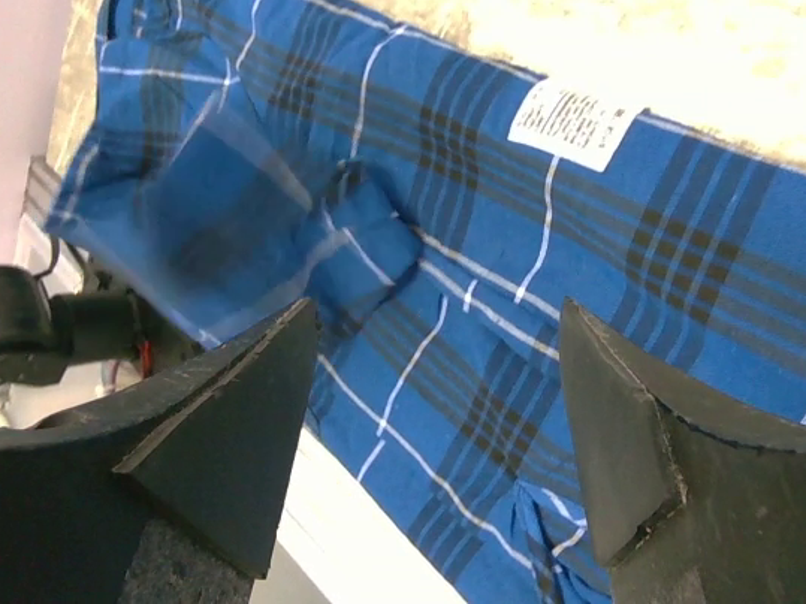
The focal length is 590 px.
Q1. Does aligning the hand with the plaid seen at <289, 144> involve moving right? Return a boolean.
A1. false

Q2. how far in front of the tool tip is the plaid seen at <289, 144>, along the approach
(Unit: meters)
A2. around 0.201 meters

